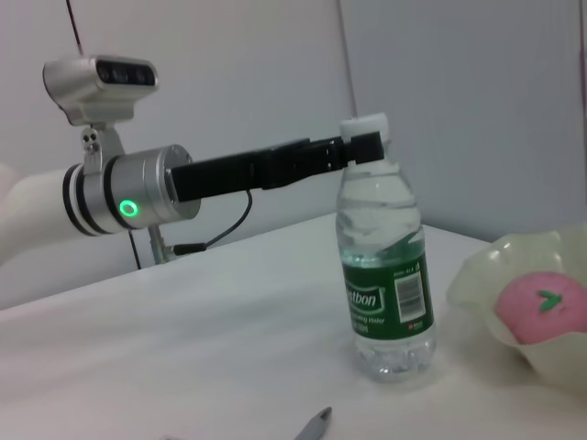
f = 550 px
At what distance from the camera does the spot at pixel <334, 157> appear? 36.8 cm.
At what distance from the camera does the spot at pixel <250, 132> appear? 82.6 cm.
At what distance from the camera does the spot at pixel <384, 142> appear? 36.1 cm.
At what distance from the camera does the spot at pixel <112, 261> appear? 78.2 cm.
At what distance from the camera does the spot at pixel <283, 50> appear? 82.3 cm.
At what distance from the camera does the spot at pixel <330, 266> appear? 66.0 cm.
